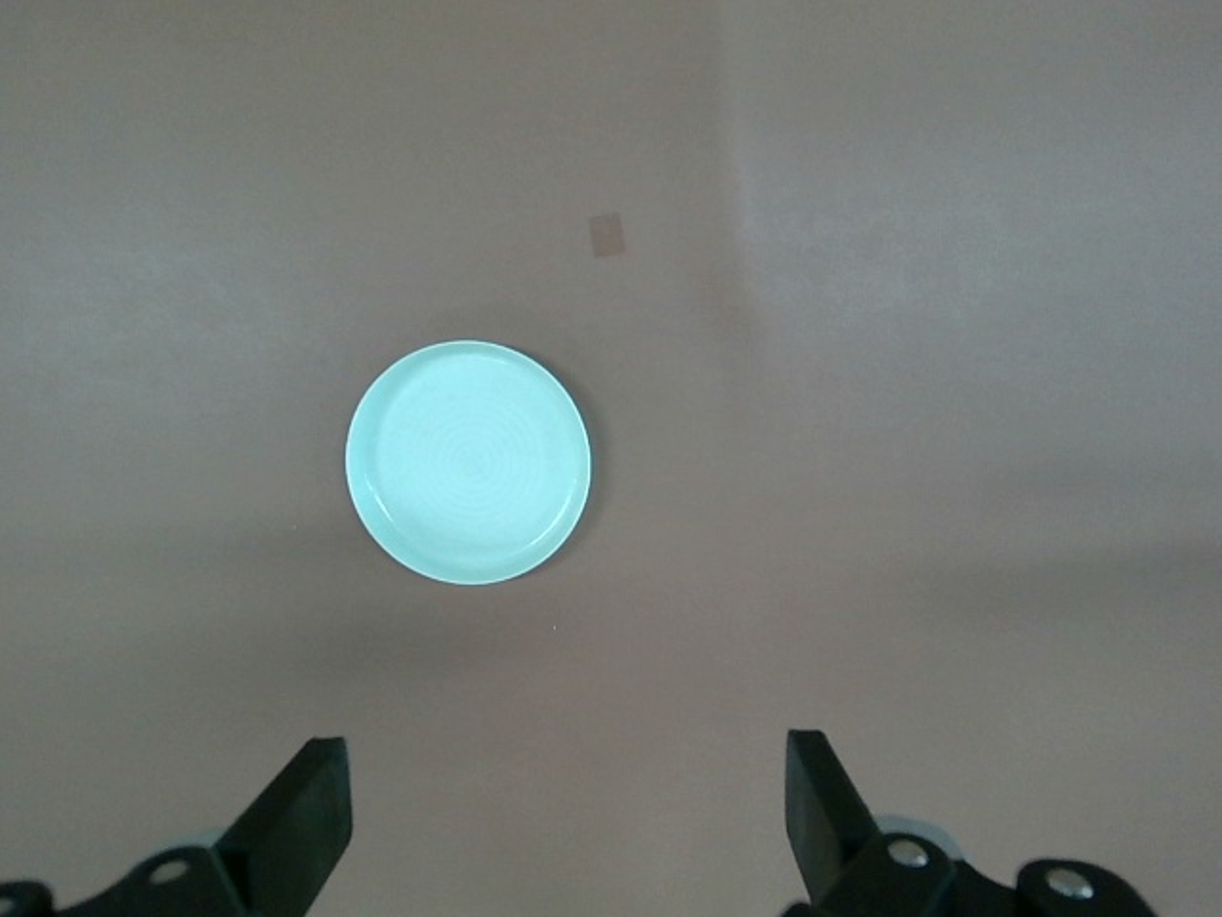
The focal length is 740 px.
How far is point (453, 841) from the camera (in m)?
0.610
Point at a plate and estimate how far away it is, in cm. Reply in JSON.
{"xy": [468, 444], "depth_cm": 56.7}
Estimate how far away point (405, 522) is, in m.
0.574
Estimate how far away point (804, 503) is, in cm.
57.4
